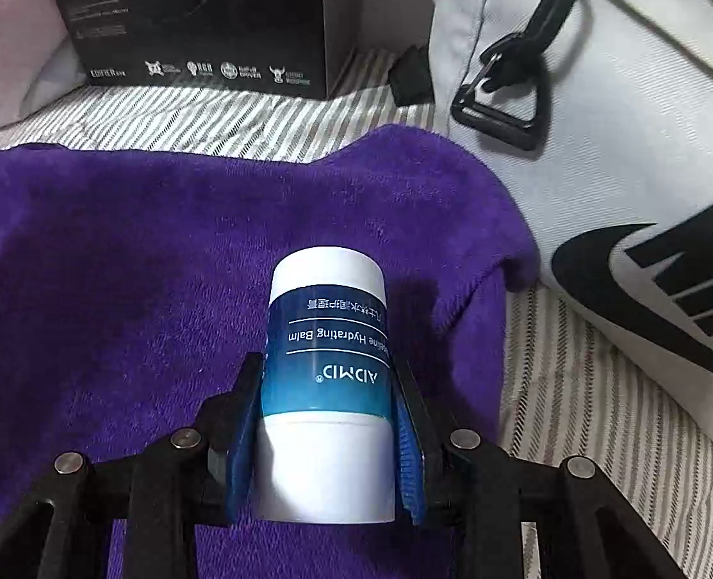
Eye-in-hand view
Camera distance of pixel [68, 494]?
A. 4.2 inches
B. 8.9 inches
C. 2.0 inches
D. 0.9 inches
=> C. 2.0 inches
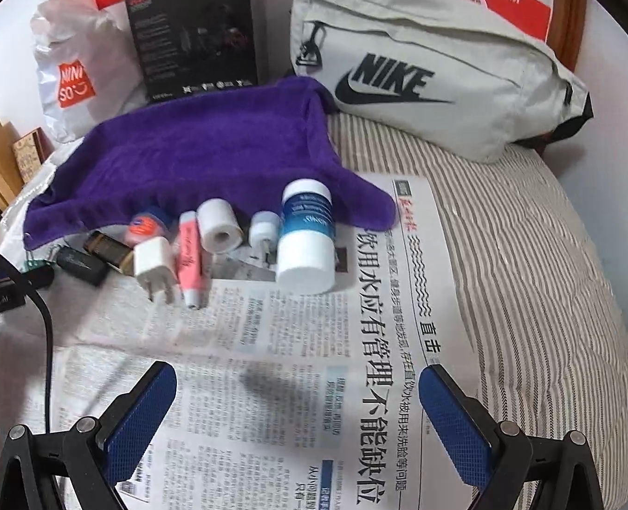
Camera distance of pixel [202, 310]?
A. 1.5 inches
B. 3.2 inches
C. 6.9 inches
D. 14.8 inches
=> C. 6.9 inches
